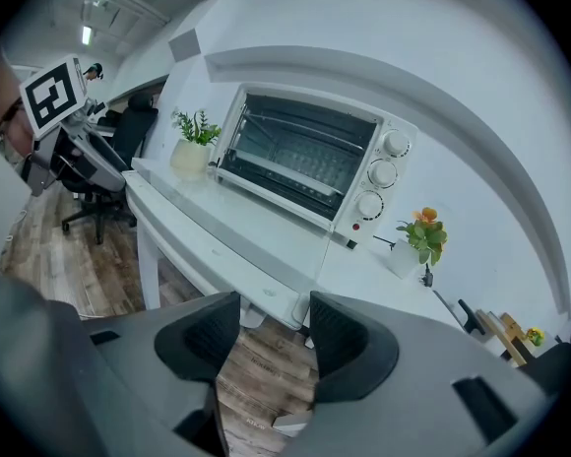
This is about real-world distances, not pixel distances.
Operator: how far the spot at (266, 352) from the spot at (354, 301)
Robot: 86.9 cm.
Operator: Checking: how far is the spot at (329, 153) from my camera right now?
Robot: 46.1 cm.
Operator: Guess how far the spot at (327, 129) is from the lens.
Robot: 30.9 cm.
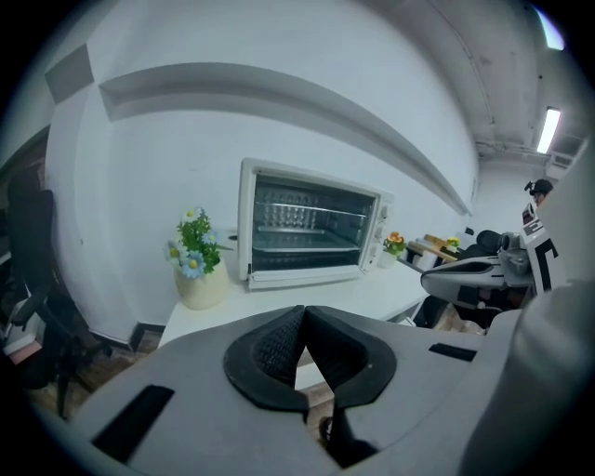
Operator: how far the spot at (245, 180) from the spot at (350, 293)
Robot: 34.4 cm.
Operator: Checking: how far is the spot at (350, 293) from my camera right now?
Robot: 33.3 cm.
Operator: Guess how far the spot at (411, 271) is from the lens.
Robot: 50.1 cm.
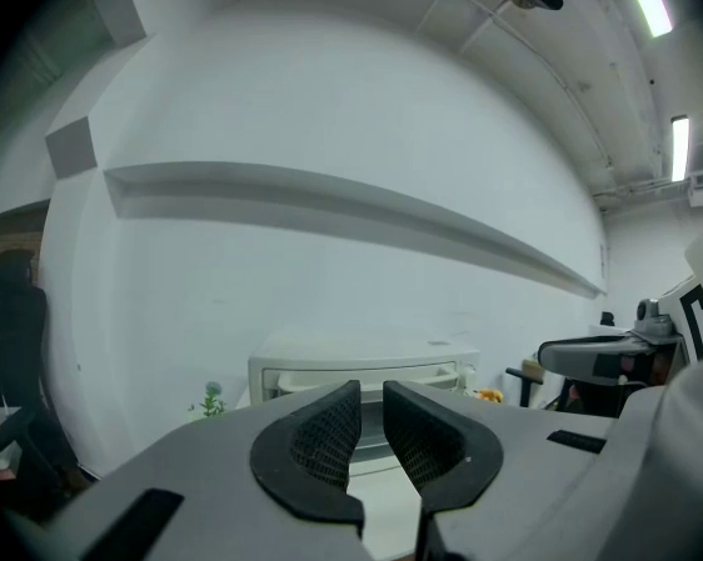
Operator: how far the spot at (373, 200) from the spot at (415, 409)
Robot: 74.4 cm.
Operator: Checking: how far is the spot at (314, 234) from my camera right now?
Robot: 70.2 cm.
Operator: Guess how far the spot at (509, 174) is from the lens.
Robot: 80.8 cm.
